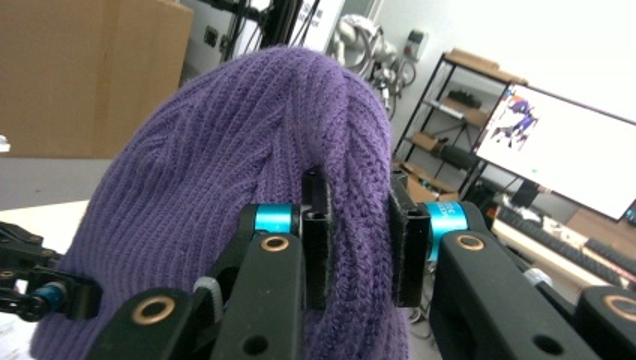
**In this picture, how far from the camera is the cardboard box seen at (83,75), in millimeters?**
1494 millimeters.

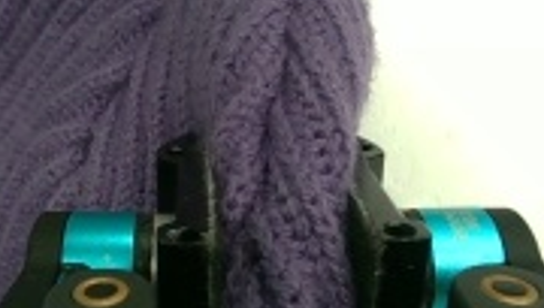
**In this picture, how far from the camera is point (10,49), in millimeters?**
125 millimeters.

